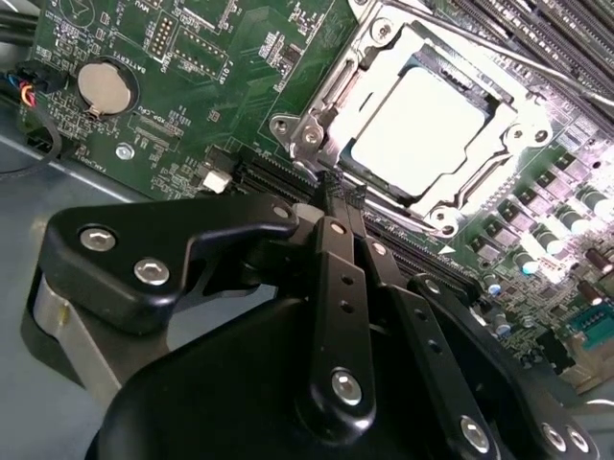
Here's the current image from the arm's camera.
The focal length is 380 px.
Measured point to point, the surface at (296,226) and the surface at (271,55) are 0.073m apart.
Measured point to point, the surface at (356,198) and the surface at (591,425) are 0.159m apart.
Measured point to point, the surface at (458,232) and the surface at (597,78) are 0.081m apart.
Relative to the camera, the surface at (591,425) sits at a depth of 0.180m.
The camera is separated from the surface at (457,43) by 0.138m.
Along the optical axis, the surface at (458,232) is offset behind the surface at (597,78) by 0.041m.
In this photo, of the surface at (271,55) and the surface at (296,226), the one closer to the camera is the surface at (296,226).
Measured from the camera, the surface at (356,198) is 0.153m away.
